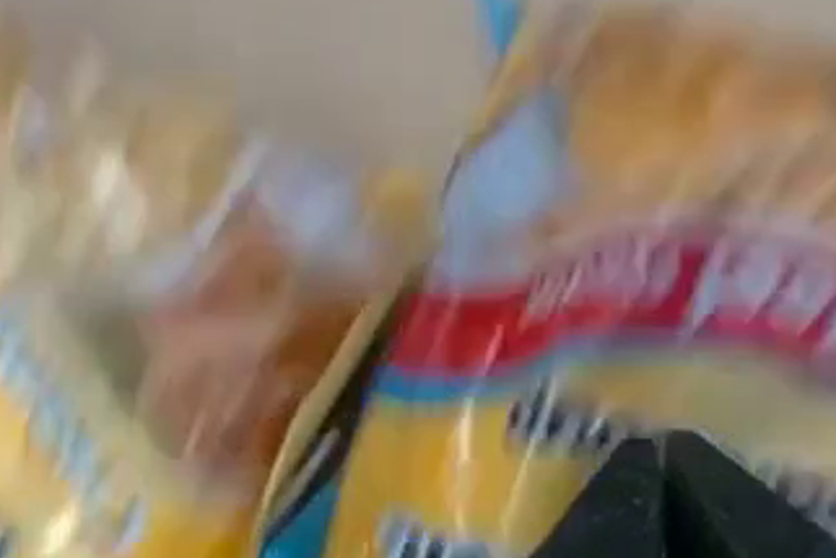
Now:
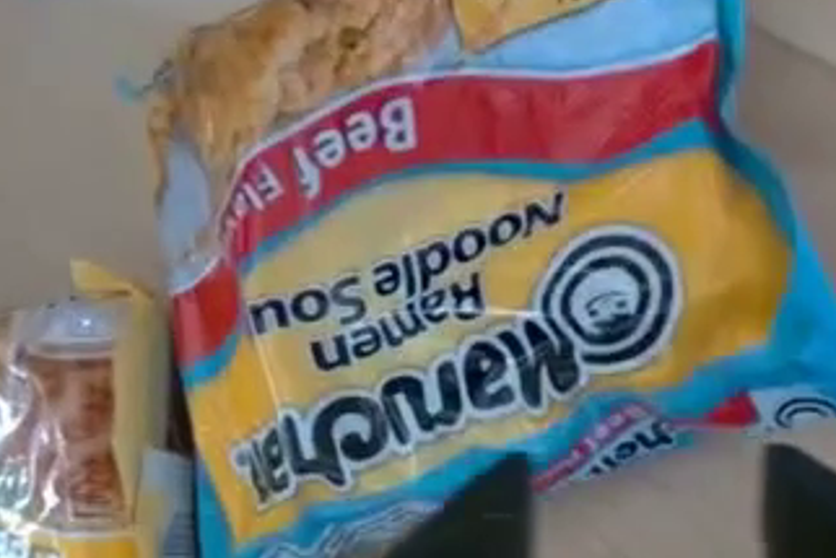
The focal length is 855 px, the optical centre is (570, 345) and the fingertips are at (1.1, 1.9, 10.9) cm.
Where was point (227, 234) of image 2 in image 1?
[568, 281]
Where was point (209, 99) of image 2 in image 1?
[625, 84]
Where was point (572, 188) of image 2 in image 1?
out of view
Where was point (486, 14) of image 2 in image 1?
out of view
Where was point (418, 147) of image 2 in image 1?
out of view
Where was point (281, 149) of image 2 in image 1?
[706, 239]
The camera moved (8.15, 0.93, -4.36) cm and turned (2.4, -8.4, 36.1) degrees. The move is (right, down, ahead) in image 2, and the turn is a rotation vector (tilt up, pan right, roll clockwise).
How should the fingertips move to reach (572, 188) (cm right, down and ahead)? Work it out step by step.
In image 1: out of view, so can't triangulate
Depth ≈ 13.3 cm
Right of the camera = (x − centre x) × depth / focal length = (572 − 570) × 13.3 / 855 = 0.0 cm
Down from the camera = (y − centre y) × depth / focal length = (188 − 345) × 13.3 / 855 = -2.4 cm
Offset = (right, down, depth) − fingertips = (0.0, -2.4, 13.3) − (1.1, 1.9, 10.9) = (-1.1, -4.3, 2.4) cm
Would the fingertips close on that exact spot? no
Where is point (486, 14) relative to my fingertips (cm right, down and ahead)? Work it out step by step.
In image 1: out of view, so can't triangulate
Depth ≈ 14.2 cm
Right of the camera = (x − centre x) × depth / focal length = (486 − 570) × 14.2 / 855 = -1.4 cm
Down from the camera = (y − centre y) × depth / focal length = (14 − 345) × 14.2 / 855 = -5.5 cm
Offset = (right, down, depth) − fingertips = (-1.4, -5.5, 14.2) − (1.1, 1.9, 10.9) = (-2.5, -7.4, 3.3) cm
Would the fingertips close on that exact spot? no
